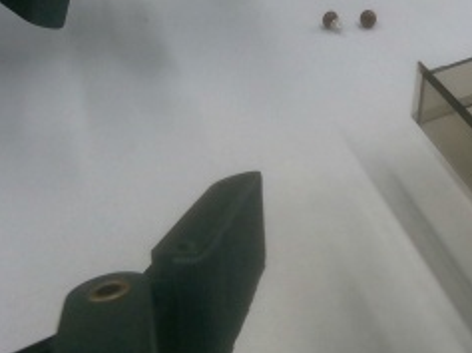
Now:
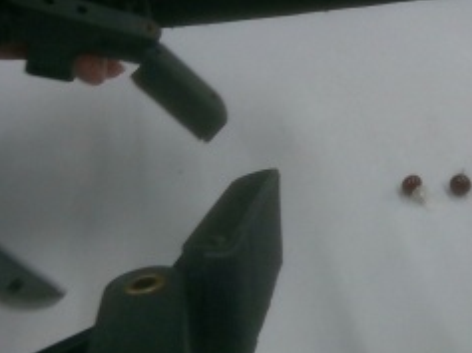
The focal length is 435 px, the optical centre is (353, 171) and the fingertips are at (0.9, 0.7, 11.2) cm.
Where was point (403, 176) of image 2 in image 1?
[323, 12]
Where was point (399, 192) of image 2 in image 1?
[321, 25]
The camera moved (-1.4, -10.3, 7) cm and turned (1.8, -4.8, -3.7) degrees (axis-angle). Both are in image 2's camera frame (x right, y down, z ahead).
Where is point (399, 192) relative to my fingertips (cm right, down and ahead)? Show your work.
Match in image 1: (321, 25)
Lens distortion: small
With the camera's turn undone = (321, 25) rotated by (-1.8, 4.8, 3.7) degrees = (367, 40)
Parallax in y = 40 - 192 = -152 px
Pixels from centre = 40 - 171 = -131 px
Depth = (focal length × move down - pixels from centre × move ahead) / parallax = (435 × (-10.3) - (-131) × 7) / (-152) = (-4480.5 - (-917)) / (-152) = -3563.5 / (-152) = 23.4 cm
Right of the camera = (x - centre x) × depth / focal length = (399 - 353) × 23.4 / 435 = 2.5 cm
Down from the camera = (y - centre y) × depth / focal length = (192 - 171) × 23.4 / 435 = 1.1 cm
From the fingertips = (right, down, depth) - fingertips = (2.5, 1.1, 23.4) - (0.9, 0.7, 11.2) = (1.6, 0.4, 12.2) cm
Between the fingers? no
